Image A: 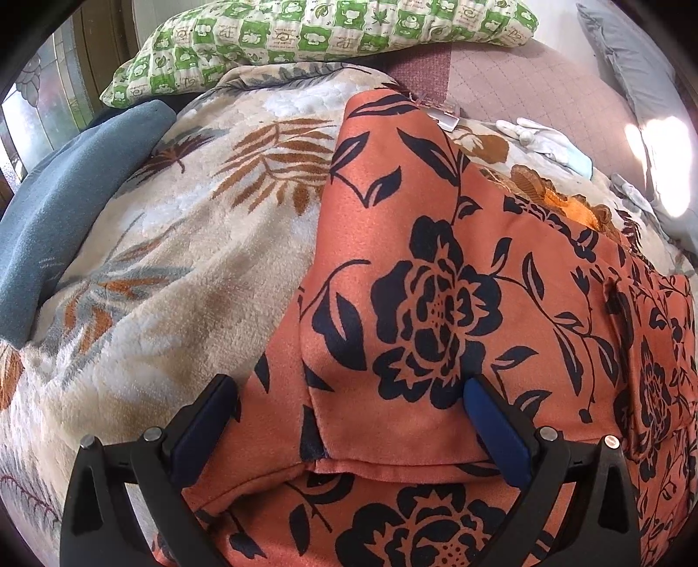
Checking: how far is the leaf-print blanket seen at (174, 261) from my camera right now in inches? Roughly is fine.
5
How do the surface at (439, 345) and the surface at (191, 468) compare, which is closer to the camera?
surface at (191, 468)
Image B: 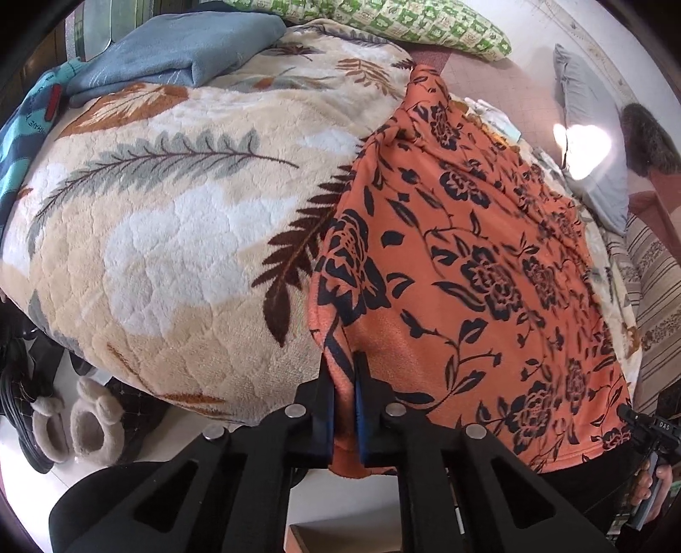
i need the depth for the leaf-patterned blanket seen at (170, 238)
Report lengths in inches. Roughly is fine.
5
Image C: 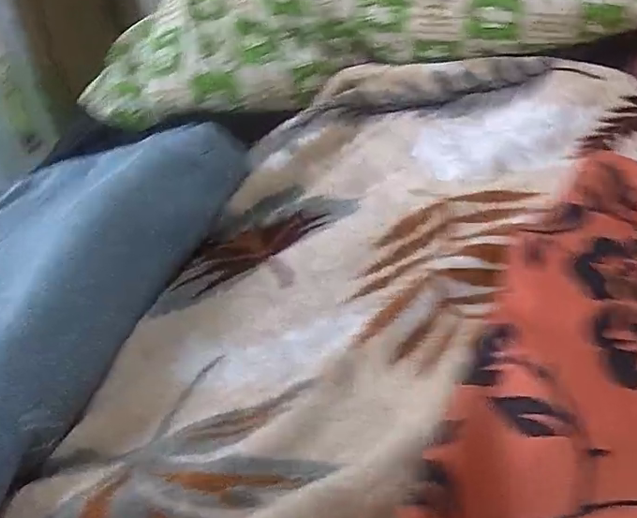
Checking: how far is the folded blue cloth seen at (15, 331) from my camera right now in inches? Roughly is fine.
11
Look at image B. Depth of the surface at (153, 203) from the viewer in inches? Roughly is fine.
5
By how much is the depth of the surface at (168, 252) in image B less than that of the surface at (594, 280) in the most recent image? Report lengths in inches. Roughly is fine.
2
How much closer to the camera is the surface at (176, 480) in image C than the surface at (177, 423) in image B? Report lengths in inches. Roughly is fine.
7
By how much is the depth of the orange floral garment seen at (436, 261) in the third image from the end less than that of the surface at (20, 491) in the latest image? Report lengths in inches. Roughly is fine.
5
